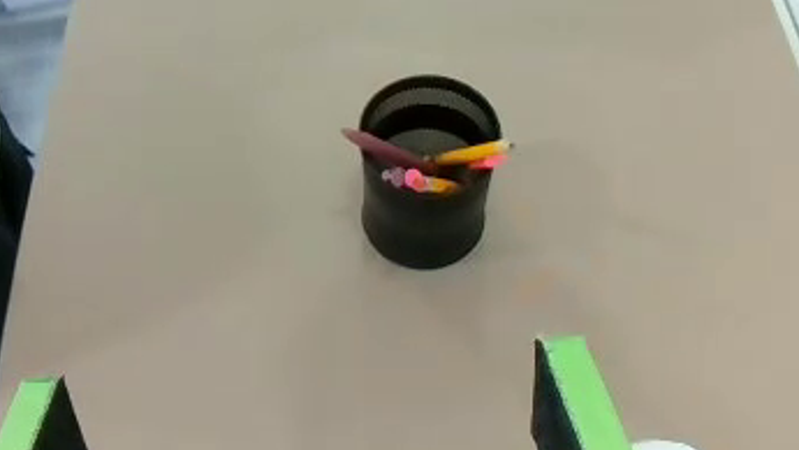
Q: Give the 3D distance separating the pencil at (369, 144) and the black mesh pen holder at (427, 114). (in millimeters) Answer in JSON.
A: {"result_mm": 65}
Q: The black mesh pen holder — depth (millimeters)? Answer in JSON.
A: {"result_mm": 513}
